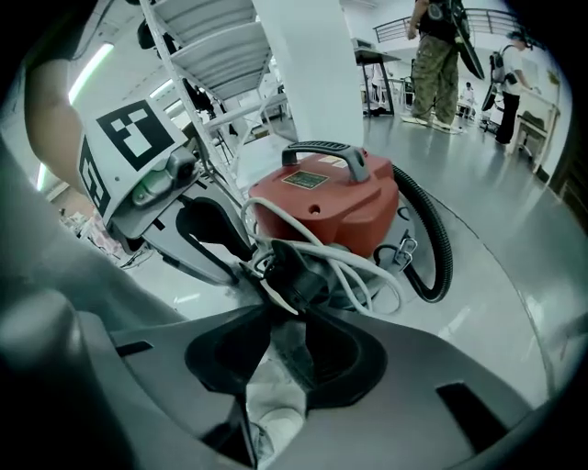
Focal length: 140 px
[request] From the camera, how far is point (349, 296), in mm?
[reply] about 128 mm
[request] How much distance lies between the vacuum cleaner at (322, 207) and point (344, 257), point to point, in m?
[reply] about 0.055 m
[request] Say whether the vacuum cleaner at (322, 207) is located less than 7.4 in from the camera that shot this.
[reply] yes
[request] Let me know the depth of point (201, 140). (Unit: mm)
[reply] about 636 mm
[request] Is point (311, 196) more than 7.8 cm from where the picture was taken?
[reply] yes
